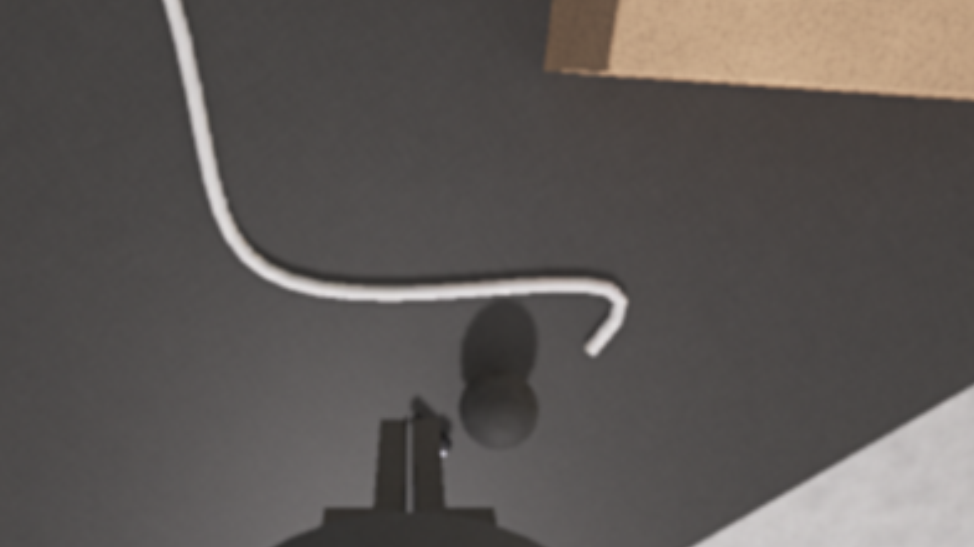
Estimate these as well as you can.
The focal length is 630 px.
Up/down (gripper camera) from the gripper's centerline to the spot at column 470, row 6:
up
range to the ball from gripper tips (centimeters):
14
the spot at column 888, row 80 side-to-side offset from the jaws (centimeters):
right: 17
TCP to the spot at column 888, row 80 along tool axis (centimeters):
7
tool-frame up/down offset to the spot at column 888, row 80 (centimeters):
up: 9
the spot at column 470, row 6 horizontal side vs hand:
right
